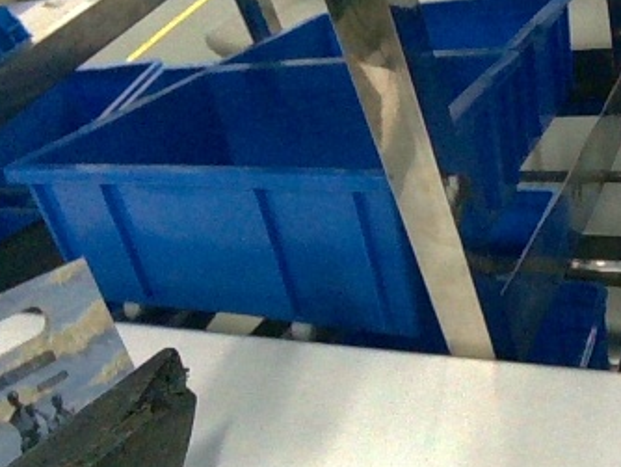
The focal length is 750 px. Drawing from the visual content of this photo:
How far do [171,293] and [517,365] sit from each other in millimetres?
389

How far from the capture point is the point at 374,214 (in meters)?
0.602

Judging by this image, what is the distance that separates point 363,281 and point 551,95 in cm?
46.7

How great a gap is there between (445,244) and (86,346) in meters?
0.245

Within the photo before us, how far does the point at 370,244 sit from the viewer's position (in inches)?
24.51

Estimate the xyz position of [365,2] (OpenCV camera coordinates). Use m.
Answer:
(0.028, -0.116, 0.368)

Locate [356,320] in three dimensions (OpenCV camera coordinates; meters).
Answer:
(0.043, 0.080, 0.688)

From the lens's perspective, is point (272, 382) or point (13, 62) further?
point (13, 62)

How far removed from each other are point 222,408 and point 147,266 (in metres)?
0.219

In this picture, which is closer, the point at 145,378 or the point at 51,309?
the point at 145,378

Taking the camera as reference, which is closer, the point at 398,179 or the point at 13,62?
the point at 398,179

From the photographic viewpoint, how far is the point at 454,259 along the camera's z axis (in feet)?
1.594

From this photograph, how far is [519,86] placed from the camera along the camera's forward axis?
0.830 m

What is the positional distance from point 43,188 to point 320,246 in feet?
1.061

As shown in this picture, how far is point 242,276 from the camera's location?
2.403 feet

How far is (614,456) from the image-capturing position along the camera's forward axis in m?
0.459

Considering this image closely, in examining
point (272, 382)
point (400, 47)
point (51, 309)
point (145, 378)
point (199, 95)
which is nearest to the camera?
point (145, 378)

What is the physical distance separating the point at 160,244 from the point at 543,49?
530 millimetres

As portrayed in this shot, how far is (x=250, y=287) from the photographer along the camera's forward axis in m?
0.738

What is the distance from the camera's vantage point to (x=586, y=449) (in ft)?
1.549

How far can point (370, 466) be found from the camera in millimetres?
523

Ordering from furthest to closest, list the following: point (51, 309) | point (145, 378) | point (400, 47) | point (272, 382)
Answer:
point (272, 382), point (51, 309), point (400, 47), point (145, 378)

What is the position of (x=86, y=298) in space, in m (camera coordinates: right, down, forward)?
(-0.145, 0.042, 0.520)
